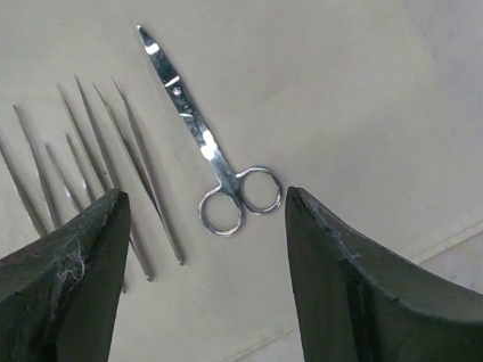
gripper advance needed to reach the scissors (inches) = 3
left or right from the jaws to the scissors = right
